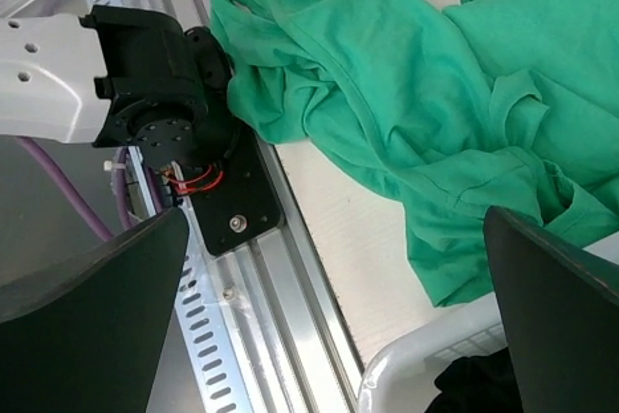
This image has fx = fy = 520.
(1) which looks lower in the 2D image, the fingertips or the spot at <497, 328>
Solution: the spot at <497, 328>
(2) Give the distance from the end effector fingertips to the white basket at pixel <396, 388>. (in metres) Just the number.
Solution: 0.154
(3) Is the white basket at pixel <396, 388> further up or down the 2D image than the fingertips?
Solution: down
